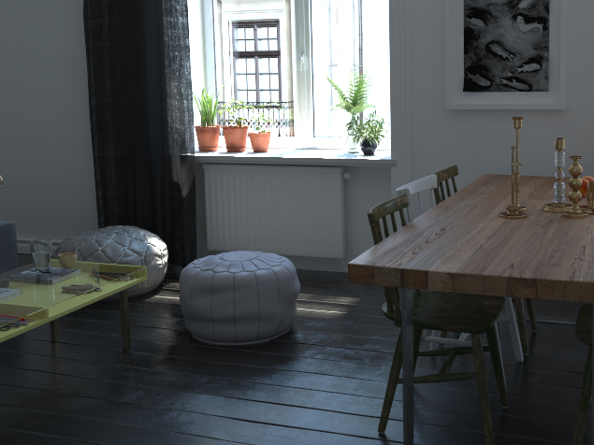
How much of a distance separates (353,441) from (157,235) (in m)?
2.92

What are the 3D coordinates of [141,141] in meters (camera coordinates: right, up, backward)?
(-1.04, 0.55, -5.58)

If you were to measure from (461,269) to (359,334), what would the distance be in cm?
173

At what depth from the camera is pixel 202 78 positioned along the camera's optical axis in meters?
5.96

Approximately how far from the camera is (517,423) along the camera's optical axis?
3.09 metres

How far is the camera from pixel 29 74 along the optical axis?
6019 mm

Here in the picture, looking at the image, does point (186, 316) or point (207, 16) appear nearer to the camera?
point (186, 316)

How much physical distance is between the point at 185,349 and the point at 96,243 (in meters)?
1.16

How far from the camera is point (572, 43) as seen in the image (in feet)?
14.6

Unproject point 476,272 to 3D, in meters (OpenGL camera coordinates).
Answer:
(0.54, -0.15, -2.47)

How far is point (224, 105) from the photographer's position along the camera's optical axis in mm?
5628

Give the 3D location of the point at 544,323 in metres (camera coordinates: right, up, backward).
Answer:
(1.28, -0.52, -4.22)

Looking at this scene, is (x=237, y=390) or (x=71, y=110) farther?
(x=71, y=110)

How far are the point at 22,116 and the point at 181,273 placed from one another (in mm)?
2566

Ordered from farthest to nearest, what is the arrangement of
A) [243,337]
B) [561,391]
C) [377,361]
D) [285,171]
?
[285,171], [243,337], [377,361], [561,391]

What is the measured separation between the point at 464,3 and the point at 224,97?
2017mm

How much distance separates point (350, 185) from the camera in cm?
528

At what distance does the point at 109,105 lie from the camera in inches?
220

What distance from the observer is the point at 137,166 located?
560 cm

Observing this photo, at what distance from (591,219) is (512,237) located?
0.50 metres

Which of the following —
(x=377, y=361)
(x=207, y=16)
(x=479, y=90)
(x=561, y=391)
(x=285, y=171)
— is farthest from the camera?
(x=207, y=16)

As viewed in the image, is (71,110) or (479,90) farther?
(71,110)

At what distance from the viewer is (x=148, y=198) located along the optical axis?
565cm
